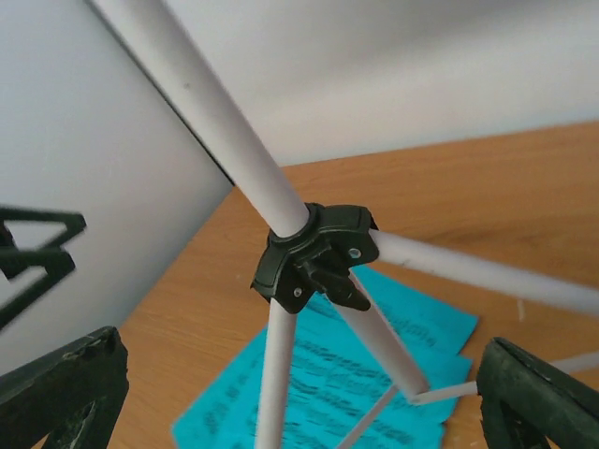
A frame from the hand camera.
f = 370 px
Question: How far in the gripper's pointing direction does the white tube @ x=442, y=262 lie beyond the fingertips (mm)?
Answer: 70

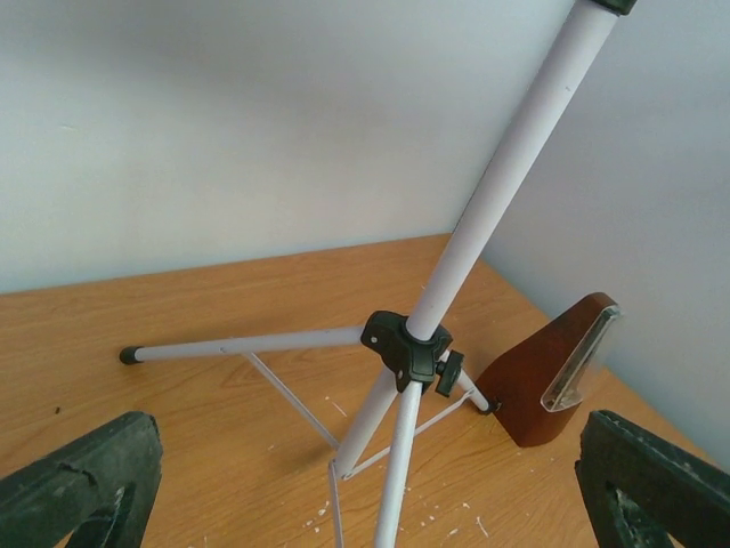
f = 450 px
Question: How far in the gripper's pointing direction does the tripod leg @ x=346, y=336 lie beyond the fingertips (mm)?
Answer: 197

